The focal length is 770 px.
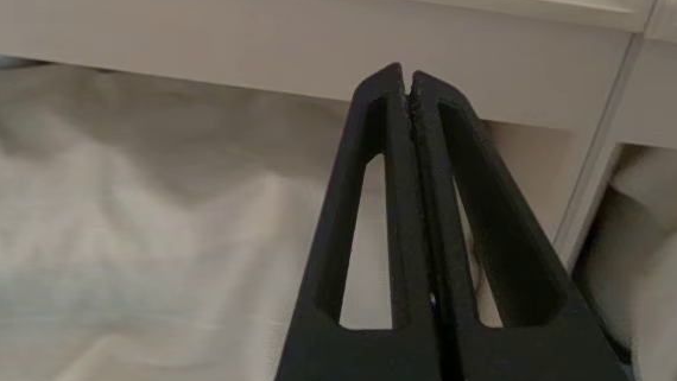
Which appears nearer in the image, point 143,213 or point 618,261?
point 143,213

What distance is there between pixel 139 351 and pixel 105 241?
0.123 m

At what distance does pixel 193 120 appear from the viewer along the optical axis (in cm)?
83.8

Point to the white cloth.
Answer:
[78, 236]

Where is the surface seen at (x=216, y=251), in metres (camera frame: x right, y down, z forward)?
(-0.121, 0.059, 0.790)

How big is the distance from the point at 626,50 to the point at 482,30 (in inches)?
4.16

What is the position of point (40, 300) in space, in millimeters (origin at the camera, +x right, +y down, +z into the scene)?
(-312, 114, 831)

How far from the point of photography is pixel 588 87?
1.852ft

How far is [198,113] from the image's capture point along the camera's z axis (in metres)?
0.850

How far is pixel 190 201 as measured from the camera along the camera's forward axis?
78.0cm

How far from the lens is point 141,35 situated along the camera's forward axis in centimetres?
55.2

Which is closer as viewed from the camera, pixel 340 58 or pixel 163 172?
pixel 340 58

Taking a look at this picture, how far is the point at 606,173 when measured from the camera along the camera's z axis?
2.029ft

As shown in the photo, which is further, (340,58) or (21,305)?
(21,305)

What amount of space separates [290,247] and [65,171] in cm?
23.9

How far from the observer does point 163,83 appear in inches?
34.00

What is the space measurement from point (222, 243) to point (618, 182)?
41.6cm

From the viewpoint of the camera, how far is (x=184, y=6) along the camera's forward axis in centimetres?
53.4
